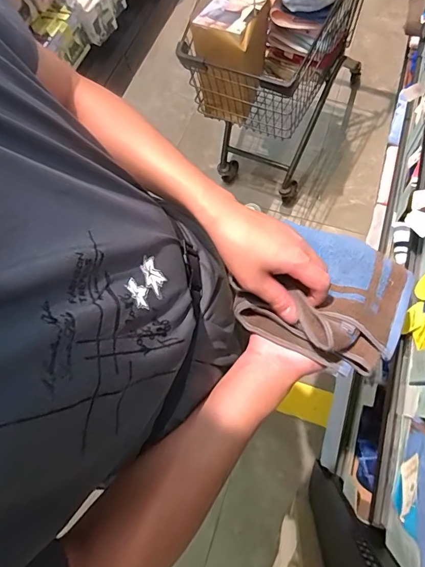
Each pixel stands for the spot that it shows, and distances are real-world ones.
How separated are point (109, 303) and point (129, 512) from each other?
187 millimetres

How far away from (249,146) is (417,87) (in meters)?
0.793

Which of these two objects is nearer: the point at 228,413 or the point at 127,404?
the point at 127,404

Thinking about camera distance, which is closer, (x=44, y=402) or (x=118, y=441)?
(x=44, y=402)

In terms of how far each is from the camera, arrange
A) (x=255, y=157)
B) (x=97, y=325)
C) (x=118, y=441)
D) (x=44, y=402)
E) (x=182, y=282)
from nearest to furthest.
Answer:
(x=44, y=402) → (x=97, y=325) → (x=118, y=441) → (x=182, y=282) → (x=255, y=157)

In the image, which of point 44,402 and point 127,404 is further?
point 127,404

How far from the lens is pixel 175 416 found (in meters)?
0.423

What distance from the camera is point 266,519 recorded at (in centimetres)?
130.1

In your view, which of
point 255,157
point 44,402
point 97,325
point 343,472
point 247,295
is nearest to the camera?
point 44,402

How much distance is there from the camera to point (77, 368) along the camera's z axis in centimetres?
27.3

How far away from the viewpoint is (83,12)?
136.2 cm

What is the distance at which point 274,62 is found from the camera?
1123 millimetres

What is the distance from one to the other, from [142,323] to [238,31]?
0.845 m

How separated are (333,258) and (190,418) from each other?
23.4cm

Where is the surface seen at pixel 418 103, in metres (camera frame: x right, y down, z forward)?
(0.589, -0.509, 0.958)

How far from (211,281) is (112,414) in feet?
0.614

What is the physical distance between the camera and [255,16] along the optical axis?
2.822ft

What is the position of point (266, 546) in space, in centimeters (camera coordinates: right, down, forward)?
(17.3, 70.2, 128.6)

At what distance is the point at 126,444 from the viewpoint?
0.331 m

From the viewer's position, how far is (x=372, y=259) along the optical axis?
1.537 feet

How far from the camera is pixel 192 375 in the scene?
42.7 cm

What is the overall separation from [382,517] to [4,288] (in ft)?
1.912

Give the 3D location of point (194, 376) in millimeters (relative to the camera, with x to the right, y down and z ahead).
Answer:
(-12, 84, 429)
